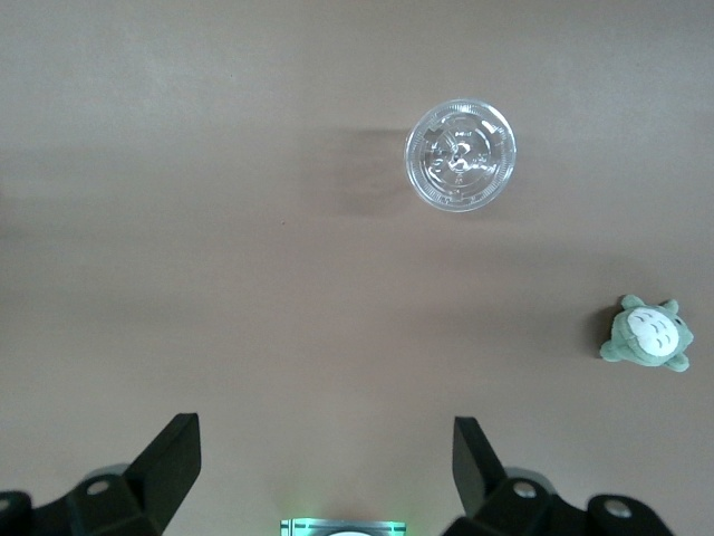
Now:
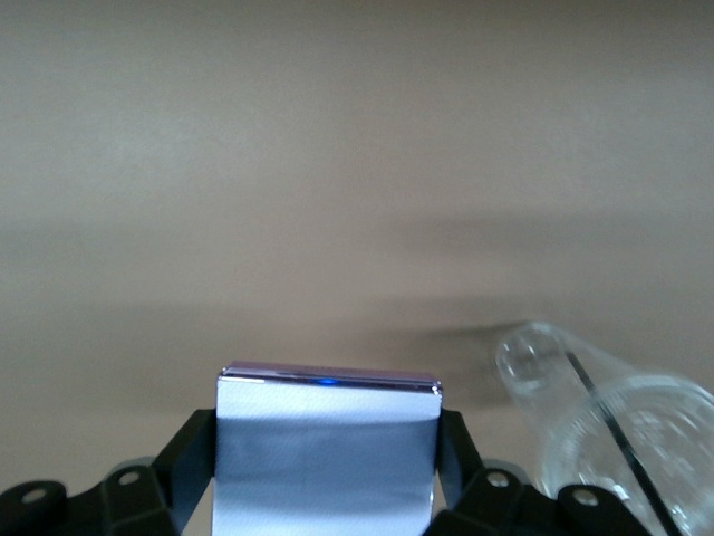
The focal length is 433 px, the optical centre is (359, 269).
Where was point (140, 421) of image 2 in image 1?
[158, 187]
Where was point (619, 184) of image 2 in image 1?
[492, 32]
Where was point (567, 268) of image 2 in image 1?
[456, 91]
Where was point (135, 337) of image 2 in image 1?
[157, 123]
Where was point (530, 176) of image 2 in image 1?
[432, 21]
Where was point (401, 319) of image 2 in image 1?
[341, 120]
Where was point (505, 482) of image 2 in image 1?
on the gripper
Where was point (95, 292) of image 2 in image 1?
[131, 86]
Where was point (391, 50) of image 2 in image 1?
out of view
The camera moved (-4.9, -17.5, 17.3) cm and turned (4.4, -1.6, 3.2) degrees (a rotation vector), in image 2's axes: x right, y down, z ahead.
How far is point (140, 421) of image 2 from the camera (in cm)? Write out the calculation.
In image 1: (158, 187)
Lens distortion: small
Without the rotation = (158, 187) rotated by (-4.4, 1.6, -3.2) degrees = (171, 233)
Shift in y = 233 − 421 = -188 px
Pixels from centre = 233 − 269 = -36 px
Depth = (focal length × move down − pixels from centre × move ahead) ÷ shift = (433 × (-17.5) − (-36) × 17.3) ÷ (-188) = (-7577.5 − (-622.8)) ÷ (-188) = -6954.7 ÷ (-188) = 37.0 cm
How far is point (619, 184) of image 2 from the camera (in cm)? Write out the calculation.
In image 1: (492, 32)
Lens distortion: small
Without the rotation = (492, 32) rotated by (-4.4, 1.6, -3.2) degrees = (488, 65)
Shift in x = 488 − 619 = -131 px
Pixels from centre = 488 − 359 = 129 px
Depth = (focal length × move right − pixels from centre × move ahead) ÷ shift = (433 × (-4.9) − 129 × 17.3) ÷ (-131) = (-2121.7 − 2231.7) ÷ (-131) = -4353.4 ÷ (-131) = 33.2 cm
